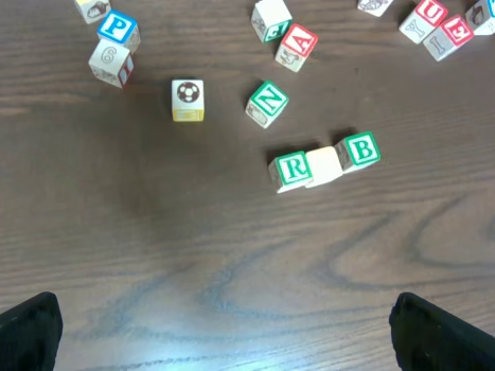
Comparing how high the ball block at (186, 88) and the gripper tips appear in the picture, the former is higher.
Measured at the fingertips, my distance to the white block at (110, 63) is 295 millimetres.
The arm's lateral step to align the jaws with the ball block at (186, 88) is 35 millimetres left.
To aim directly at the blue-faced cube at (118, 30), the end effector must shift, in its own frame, up.
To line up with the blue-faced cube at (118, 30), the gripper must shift left.
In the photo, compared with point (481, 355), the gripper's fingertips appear higher.
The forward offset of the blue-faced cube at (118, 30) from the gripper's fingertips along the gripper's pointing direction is 293 millimetres.
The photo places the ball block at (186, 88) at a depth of 325 millimetres.
